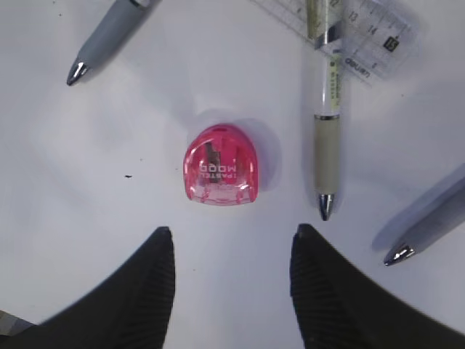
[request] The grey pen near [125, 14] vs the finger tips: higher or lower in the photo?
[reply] Higher.
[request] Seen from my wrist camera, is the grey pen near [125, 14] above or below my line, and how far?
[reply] Up by 2.6 in.
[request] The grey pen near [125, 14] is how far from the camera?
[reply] 6.6 in.
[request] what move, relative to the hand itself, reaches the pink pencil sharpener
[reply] Left by 0.1 in / up by 0.1 in / forward by 2.3 in.
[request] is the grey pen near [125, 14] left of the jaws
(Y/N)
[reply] Y.
